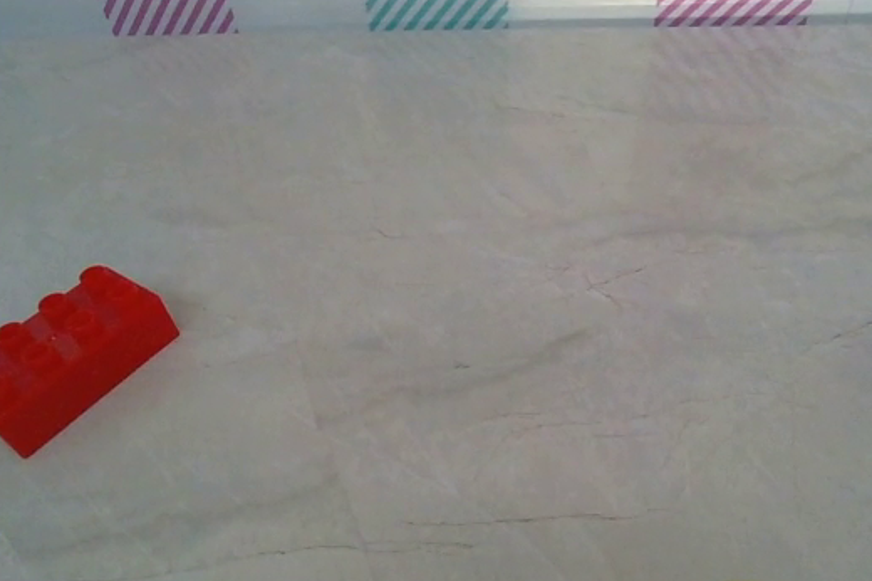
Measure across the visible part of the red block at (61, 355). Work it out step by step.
Real size ≈ 3.5 cm
Endpoints: (31, 317), (97, 399)
Size in pixels = √((97 − 31)² + (399 − 317)²) = 105 px
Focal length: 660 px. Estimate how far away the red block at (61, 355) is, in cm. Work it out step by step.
Distance from the camera = focal length × real size ÷ size in pixels = 660 × 3.5 ÷ 105 = 22.0 cm
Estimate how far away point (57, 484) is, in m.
0.20
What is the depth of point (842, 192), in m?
0.27
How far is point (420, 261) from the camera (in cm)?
25.6
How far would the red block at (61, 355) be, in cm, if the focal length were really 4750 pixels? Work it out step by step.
Distance from the camera = focal length × real size ÷ size in pixels = 4750 × 3.5 ÷ 105 = 158.3 cm
